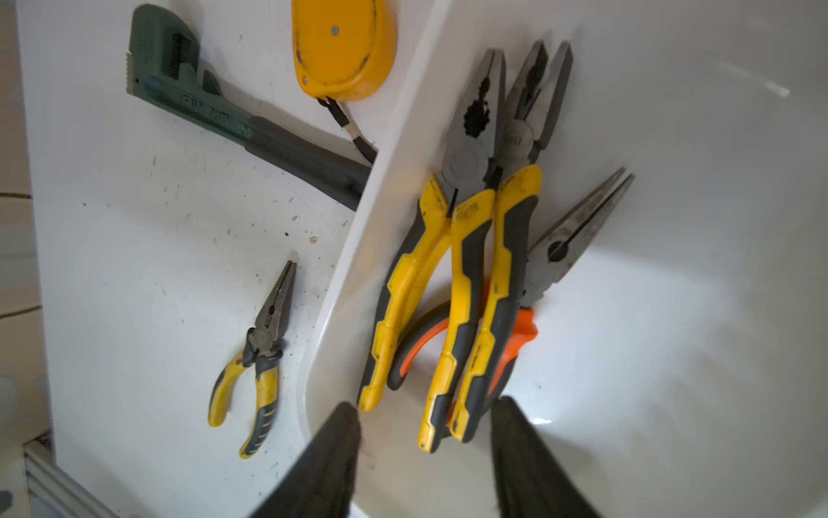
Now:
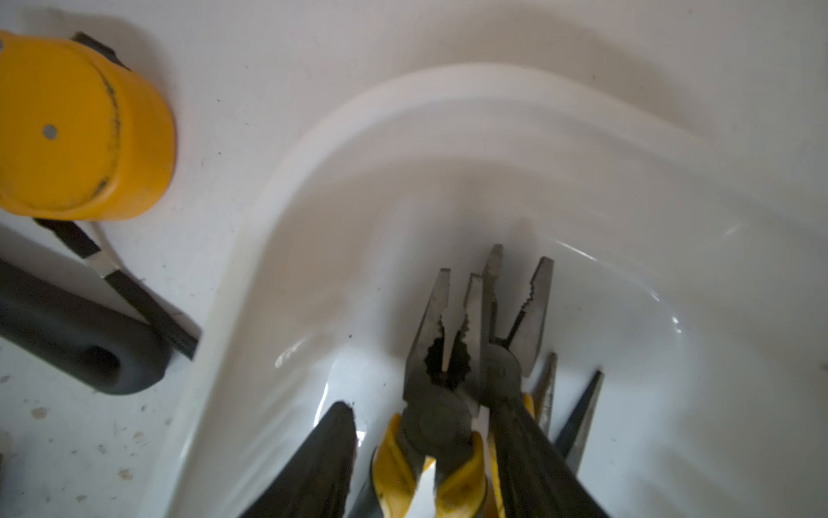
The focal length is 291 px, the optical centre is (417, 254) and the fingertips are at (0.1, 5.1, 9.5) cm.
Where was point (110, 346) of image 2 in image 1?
[361, 180]
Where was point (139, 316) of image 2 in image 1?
[368, 163]
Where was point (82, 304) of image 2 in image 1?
[343, 156]
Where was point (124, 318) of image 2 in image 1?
[366, 165]
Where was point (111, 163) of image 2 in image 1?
[370, 43]
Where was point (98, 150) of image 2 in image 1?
[363, 35]
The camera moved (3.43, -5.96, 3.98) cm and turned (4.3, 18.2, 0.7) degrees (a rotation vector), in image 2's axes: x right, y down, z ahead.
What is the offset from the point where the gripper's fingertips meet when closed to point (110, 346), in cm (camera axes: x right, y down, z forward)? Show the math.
Match in image 1: (361, 180)
Lens distortion: small, but non-square pixels can throw off triangulation
Estimated depth: about 11.1 cm
Right of the camera: about -11.8 cm
Down from the camera: about 3.3 cm
From the fingertips = (right, down, depth) - fingertips = (-11.8, 3.3, 11.1) - (0.1, 5.1, 9.5) = (-11.9, -1.8, 1.6) cm
Between the fingers? no
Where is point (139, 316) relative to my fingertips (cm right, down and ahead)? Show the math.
Match in image 1: (368, 163)
Lens distortion: small, but non-square pixels can throw off triangulation
Estimated depth: about 12.1 cm
Right of the camera: about -11.7 cm
Down from the camera: about 2.4 cm
From the fingertips = (right, down, depth) - fingertips = (-11.7, 2.4, 12.1) - (0.1, 5.1, 9.5) = (-11.8, -2.7, 2.6) cm
Between the fingers? no
